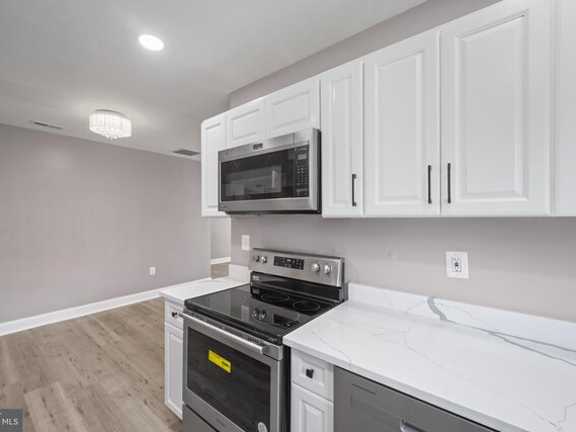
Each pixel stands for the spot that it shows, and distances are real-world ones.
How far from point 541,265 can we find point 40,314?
4.77m

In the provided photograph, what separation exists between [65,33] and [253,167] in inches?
55.3

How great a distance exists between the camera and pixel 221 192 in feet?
5.90

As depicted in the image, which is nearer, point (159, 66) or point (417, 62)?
point (417, 62)

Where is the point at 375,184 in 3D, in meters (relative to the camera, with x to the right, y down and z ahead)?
(0.41, -0.15, 1.27)

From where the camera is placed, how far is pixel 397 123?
1.21 m

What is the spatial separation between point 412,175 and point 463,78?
402mm

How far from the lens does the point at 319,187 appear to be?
1.44 meters

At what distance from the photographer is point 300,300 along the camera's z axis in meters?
1.65

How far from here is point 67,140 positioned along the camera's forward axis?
11.3 feet

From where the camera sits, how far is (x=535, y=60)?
3.07ft

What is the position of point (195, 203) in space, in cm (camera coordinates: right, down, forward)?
(-176, -23, 497)

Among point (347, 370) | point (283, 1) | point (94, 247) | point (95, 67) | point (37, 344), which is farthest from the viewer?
point (94, 247)

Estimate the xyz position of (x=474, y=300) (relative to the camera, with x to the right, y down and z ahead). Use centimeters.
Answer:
(87, 40, 129)

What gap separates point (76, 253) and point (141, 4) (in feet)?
11.4

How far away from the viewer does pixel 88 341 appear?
283 centimetres

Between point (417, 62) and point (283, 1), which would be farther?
point (283, 1)

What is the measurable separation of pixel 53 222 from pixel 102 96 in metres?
2.03

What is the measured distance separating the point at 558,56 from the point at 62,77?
2.97 m

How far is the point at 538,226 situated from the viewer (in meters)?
1.17

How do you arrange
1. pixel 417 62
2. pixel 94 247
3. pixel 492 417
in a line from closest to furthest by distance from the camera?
pixel 492 417 → pixel 417 62 → pixel 94 247

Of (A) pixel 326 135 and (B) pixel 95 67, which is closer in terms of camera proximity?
(A) pixel 326 135

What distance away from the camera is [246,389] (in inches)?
48.5
